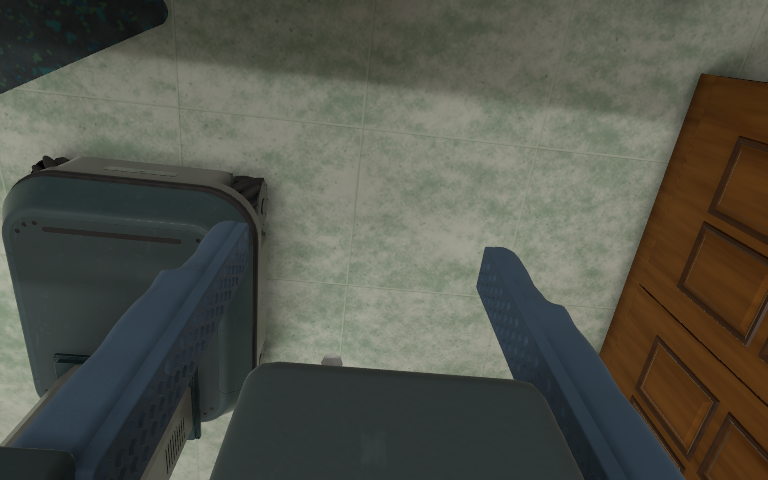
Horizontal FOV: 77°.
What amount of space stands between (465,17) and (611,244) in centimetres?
65.3

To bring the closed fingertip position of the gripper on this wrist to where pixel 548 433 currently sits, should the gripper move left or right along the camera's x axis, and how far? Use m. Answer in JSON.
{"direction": "right", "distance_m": 0.021}

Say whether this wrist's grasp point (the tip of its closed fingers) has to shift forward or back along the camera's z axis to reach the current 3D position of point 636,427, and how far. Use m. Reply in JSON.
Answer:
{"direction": "back", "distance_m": 0.076}

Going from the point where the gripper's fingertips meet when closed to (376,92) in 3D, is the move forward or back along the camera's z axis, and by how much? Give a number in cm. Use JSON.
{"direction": "forward", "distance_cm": 86.8}

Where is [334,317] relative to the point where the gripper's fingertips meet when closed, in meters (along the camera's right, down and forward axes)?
(-0.124, 0.198, 1.096)

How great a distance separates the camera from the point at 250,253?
0.964 meters

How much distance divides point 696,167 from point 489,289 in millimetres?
1084

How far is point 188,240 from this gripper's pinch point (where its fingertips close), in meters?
0.798

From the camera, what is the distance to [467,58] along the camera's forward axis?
3.326ft

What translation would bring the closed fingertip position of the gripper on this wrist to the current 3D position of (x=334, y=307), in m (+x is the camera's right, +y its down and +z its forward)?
(-0.123, 0.170, 1.084)

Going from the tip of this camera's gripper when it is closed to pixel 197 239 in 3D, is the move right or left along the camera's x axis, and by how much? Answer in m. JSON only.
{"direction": "left", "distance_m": 0.336}

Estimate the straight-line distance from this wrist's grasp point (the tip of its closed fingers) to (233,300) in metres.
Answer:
0.857

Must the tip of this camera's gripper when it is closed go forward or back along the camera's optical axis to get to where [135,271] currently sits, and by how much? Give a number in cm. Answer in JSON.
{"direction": "forward", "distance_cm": 73.8}

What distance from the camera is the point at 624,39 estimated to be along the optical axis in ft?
3.304

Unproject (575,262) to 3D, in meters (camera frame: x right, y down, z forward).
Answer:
(0.485, 0.057, 1.218)

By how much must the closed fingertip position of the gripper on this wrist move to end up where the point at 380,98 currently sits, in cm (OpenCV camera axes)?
(-0.1, -31.3, 87.4)

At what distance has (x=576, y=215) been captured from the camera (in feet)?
3.824

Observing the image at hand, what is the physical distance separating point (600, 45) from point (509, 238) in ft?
1.526

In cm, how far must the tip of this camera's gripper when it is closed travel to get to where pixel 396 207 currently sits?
98.0

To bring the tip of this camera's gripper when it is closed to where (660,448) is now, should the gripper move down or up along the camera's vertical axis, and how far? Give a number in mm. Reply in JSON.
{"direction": "down", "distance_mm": 33}
